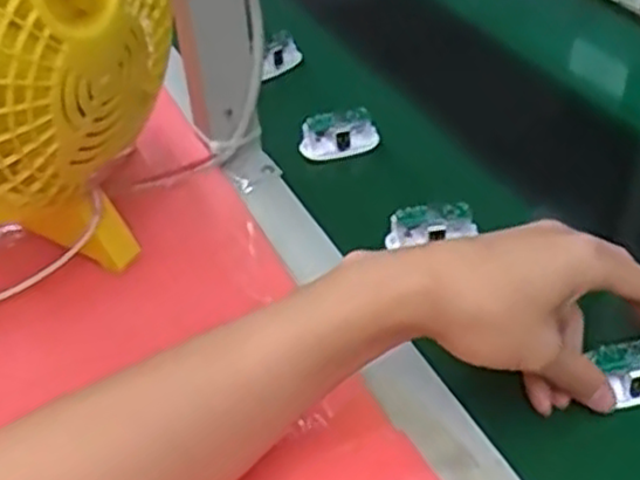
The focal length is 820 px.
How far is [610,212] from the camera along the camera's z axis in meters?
0.895

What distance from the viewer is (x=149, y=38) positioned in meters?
0.443

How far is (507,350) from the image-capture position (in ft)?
1.273

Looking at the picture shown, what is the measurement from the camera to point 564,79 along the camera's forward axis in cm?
145.2

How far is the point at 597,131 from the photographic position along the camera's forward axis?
1.428 meters

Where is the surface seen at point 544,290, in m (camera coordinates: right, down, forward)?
(0.106, 0.024, 0.384)

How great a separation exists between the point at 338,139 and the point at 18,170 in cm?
26.2

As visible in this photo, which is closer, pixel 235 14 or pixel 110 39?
pixel 110 39

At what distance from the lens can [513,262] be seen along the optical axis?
38.0cm

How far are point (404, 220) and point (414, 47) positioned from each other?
49.21 inches

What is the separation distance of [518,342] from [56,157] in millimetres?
243

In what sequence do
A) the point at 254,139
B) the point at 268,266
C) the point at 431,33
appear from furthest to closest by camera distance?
the point at 431,33 → the point at 254,139 → the point at 268,266

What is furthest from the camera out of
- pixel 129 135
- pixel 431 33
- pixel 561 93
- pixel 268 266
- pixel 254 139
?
pixel 431 33

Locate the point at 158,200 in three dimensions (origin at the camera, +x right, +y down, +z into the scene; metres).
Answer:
(-0.109, -0.027, 0.563)

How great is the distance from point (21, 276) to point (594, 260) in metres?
0.322

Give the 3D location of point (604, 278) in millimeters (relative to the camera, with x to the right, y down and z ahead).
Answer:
(139, 19, 397)

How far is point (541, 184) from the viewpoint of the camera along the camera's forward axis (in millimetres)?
1543

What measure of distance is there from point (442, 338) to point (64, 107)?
0.691ft

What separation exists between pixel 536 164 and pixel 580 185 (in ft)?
0.326

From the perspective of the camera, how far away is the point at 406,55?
170.0cm

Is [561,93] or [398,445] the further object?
[561,93]

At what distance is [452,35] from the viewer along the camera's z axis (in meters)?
1.644

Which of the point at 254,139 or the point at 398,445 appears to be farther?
the point at 254,139
